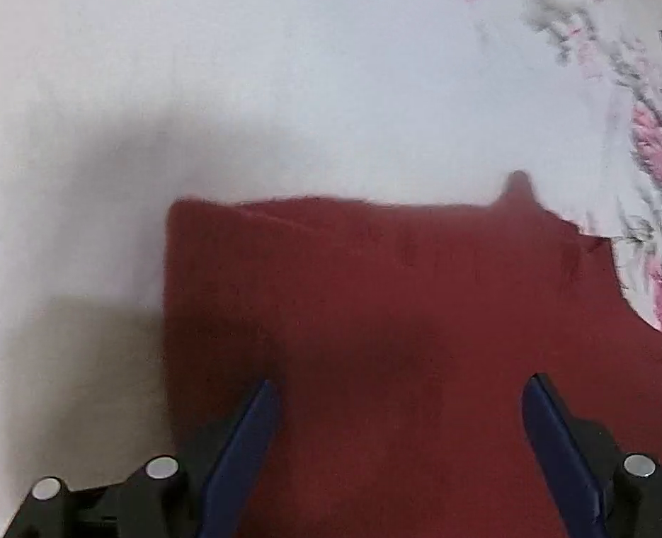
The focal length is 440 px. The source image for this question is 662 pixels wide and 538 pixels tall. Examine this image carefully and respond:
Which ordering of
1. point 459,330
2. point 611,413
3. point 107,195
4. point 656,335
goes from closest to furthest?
point 107,195, point 459,330, point 611,413, point 656,335

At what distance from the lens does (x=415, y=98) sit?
241 mm

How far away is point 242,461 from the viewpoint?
86 mm

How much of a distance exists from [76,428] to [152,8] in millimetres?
168

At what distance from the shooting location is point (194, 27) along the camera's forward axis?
16.7cm

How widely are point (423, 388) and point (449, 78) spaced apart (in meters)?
0.206

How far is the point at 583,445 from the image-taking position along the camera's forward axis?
71 millimetres

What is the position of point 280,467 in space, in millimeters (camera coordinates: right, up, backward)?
(-19, -67, -137)

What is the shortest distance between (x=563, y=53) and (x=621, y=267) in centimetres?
24.9

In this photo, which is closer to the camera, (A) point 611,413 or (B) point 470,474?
(B) point 470,474

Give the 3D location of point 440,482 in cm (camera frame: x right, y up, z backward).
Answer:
(4.3, -9.0, -16.3)

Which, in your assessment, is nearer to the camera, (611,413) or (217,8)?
(217,8)

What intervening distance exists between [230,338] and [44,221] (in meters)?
0.074

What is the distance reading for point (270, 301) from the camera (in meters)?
0.151

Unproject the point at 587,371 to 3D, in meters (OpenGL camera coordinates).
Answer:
(0.163, -0.068, -0.239)

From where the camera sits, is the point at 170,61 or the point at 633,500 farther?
the point at 170,61

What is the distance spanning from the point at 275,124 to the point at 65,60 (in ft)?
0.316

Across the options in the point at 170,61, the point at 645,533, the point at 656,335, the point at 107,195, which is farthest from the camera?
the point at 656,335

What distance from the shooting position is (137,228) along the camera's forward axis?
0.136 meters

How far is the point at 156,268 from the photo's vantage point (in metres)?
0.136

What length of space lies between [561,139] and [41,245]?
0.371m

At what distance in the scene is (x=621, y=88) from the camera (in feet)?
1.466

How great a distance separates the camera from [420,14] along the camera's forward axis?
0.896ft
